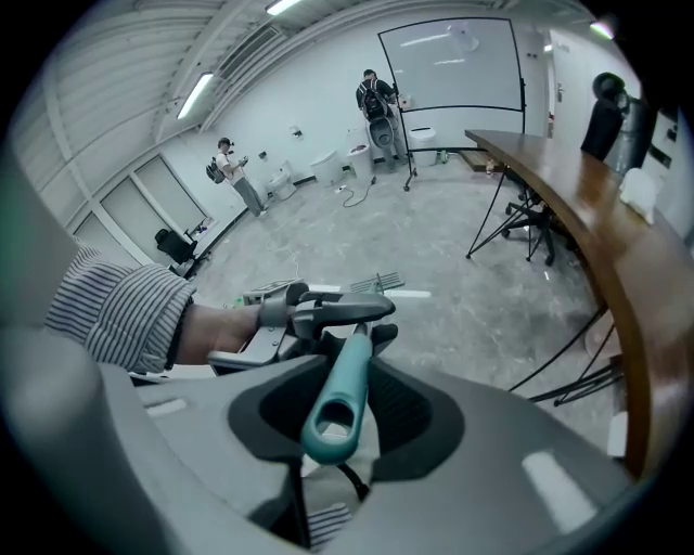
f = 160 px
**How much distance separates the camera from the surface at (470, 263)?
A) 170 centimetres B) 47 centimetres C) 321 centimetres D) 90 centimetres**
D)

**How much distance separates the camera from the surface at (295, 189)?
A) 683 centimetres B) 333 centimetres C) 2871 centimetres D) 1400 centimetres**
B)

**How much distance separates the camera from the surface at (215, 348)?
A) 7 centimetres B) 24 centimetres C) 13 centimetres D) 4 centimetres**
C)

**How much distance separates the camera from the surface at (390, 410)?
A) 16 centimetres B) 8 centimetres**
B)

